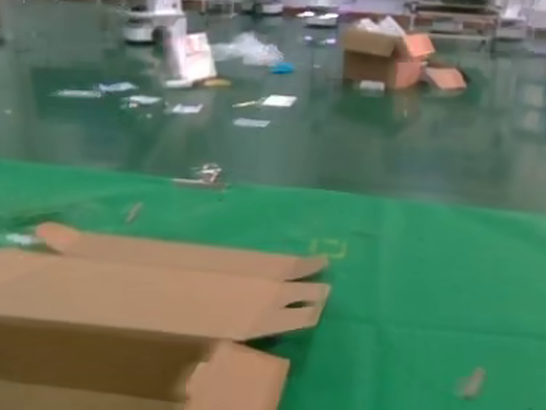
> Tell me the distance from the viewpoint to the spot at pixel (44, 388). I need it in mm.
Approximately 436 mm.
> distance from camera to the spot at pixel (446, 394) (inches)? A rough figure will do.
Somewhere near 17 in.
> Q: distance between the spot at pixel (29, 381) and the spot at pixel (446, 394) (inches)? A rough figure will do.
12 in or so.
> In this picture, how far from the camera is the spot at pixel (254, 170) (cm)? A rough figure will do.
The depth is 274 cm.
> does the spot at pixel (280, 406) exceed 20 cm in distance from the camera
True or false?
true
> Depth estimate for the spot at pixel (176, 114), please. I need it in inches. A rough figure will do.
135 in or so.
